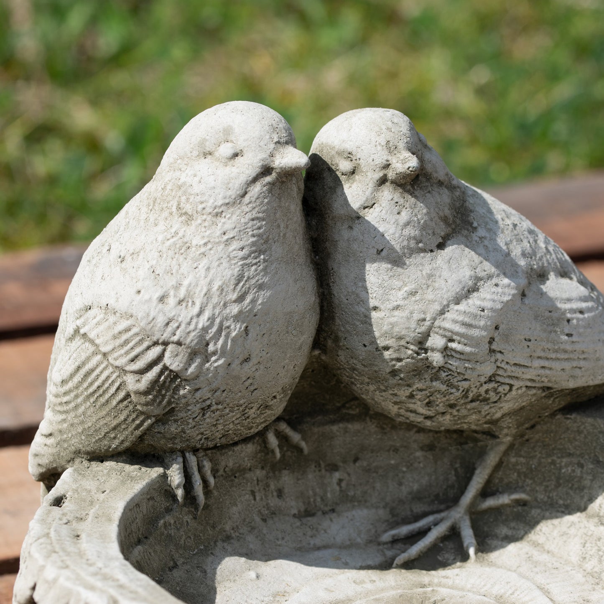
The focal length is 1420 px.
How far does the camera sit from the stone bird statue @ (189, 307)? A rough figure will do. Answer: 42 cm
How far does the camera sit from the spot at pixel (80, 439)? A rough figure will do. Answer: 44 cm
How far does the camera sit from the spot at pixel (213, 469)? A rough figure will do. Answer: 47 cm
